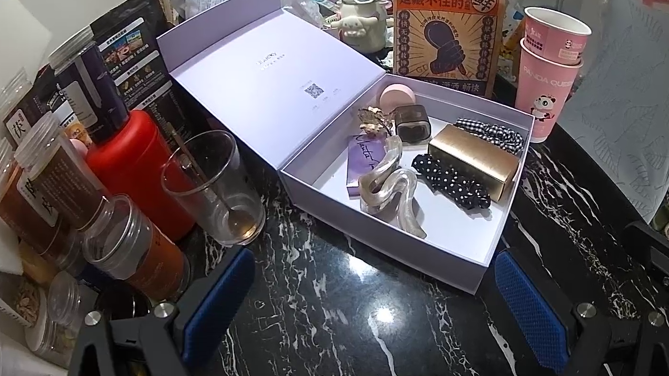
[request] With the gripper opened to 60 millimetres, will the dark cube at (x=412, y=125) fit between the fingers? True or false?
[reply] True
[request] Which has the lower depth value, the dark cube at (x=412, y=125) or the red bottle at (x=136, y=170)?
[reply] red bottle
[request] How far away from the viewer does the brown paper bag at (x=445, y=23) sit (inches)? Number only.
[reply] 13.6
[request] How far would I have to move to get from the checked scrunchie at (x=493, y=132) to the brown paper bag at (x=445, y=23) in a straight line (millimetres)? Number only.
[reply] 156
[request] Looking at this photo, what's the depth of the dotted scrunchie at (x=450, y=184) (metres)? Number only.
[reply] 0.304
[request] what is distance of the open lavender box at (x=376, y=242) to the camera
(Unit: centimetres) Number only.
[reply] 27.2
